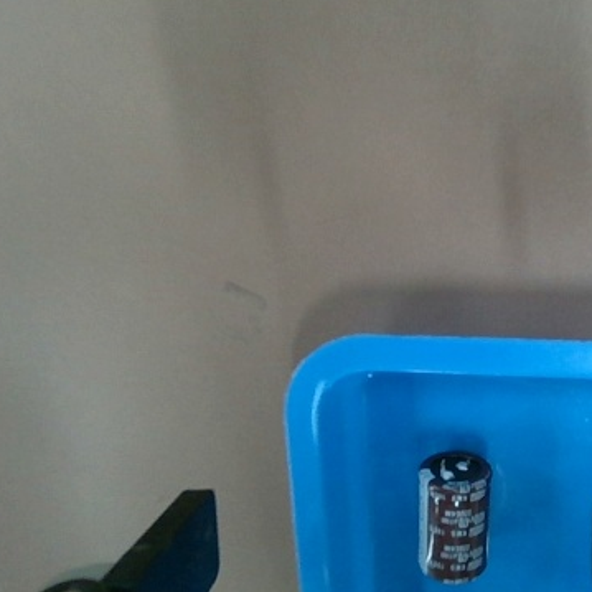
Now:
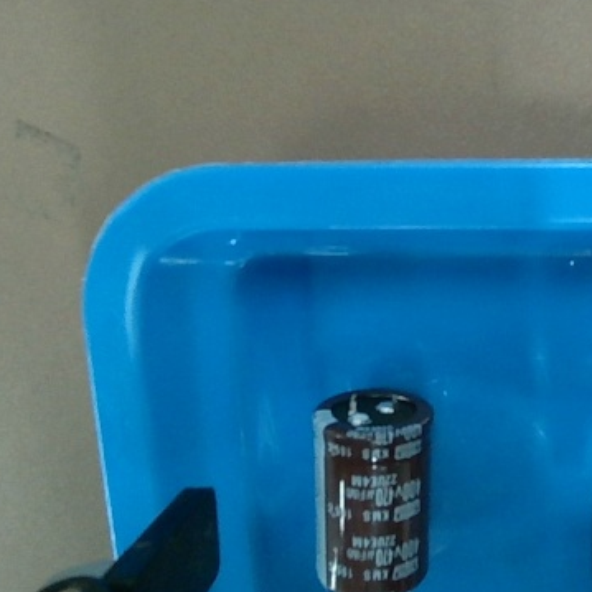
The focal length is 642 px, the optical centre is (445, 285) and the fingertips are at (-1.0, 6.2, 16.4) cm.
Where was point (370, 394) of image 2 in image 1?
[451, 455]
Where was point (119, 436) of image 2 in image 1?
[305, 489]
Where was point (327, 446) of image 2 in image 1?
[429, 492]
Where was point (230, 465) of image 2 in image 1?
[362, 499]
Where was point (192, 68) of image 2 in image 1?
[338, 253]
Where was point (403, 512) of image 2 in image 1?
[475, 531]
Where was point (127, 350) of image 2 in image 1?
[312, 440]
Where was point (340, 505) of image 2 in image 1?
[437, 527]
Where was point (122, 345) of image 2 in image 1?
[309, 437]
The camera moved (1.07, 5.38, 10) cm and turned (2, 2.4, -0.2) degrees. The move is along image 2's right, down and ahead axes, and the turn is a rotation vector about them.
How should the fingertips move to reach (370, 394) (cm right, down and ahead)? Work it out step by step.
Match in image 1: (451, 455)
Lens distortion: small
Corrected for the turn = (451, 455) rotated by (-2, -2.4, 0.2) degrees = (423, 479)
Disparity in y = 479 − 394 = 85 px
Pixels from centre = 479 − 285 = 194 px
Depth = (focal length × move down − pixels from centre × move ahead) / disparity = (642 × 5.38 − 194 × 10) / 85 = (3453.96 − 1940) / 85 = 1513.96 / 85 = 17.8 cm
Right of the camera = (x − centre x) × depth / focal length = (370 − 445) × 17.8 / 642 = -2.1 cm
Down from the camera = (y − centre y) × depth / focal length = (394 − 285) × 17.8 / 642 = 3.0 cm
Offset = (right, down, depth) − fingertips = (-2.1, 3.0, 17.8) − (-1.0, 6.2, 16.4) = (-1.1, -3.2, 1.4) cm
Would closing now pinch that exact spot? no
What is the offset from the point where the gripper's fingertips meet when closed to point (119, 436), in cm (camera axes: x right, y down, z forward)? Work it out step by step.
Match in image 1: (305, 489)
Lens distortion: small
Corrected for the turn = (305, 489) rotated by (-2, -2.4, 0.2) degrees = (274, 516)
Disparity in x = 274 − 119 = 155 px
Pixels from centre = 274 − 445 = -171 px
Depth = (focal length × move right − pixels from centre × move ahead) / disparity = (642 × 1.07 − (-171) × 10) / 155 = (686.94 − (-1710)) / 155 = 2396.94 / 155 = 15.5 cm
Right of the camera = (x − centre x) × depth / focal length = (119 − 445) × 15.5 / 642 = -7.9 cm
Down from the camera = (y − centre y) × depth / focal length = (436 − 285) × 15.5 / 642 = 3.6 cm
Offset = (right, down, depth) − fingertips = (-7.9, 3.6, 15.5) − (-1.0, 6.2, 16.4) = (-6.9, -2.6, -0.9) cm
Would closing now pinch that exact spot? no
